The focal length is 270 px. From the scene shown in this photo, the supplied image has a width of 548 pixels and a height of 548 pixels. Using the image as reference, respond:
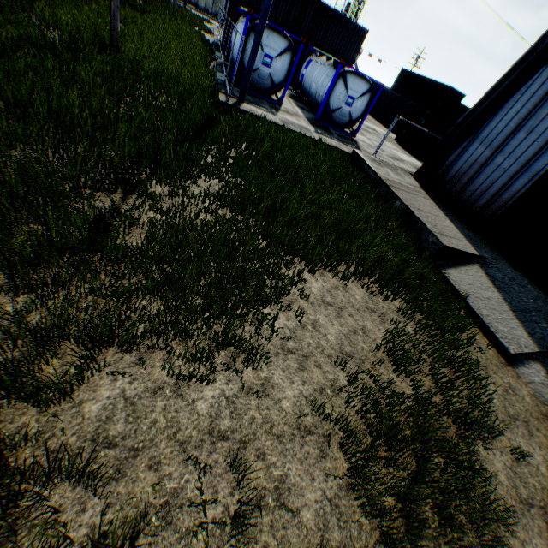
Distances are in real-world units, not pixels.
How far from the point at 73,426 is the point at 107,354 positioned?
0.70 metres

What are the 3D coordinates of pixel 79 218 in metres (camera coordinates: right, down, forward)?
(-2.60, -0.74, 3.66)

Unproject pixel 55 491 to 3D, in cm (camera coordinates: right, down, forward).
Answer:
(-165, 164, 206)

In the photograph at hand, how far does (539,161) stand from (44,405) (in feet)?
42.7

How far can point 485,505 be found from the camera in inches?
124

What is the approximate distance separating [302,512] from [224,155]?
297 inches

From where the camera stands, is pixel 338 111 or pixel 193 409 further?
pixel 338 111

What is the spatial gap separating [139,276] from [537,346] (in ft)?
26.6

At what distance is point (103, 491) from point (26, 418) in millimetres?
936

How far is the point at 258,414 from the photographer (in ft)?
9.96

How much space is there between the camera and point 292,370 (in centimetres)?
362

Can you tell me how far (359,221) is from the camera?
7.66 meters

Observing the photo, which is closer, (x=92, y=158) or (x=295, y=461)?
(x=295, y=461)

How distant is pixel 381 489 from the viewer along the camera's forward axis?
2.74 meters

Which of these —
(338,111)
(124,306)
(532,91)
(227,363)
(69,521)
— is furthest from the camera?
(338,111)

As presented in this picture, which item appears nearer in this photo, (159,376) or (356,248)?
(159,376)

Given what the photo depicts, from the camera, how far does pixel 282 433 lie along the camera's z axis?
9.83ft

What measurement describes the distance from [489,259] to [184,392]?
930cm

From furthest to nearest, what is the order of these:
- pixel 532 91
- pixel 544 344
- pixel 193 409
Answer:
pixel 532 91 > pixel 544 344 > pixel 193 409

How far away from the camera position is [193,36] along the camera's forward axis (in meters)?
21.0

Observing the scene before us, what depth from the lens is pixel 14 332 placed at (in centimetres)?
270

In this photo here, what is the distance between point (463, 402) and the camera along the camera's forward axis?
4.43 m

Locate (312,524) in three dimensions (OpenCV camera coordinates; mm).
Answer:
(359, 2308, 2525)
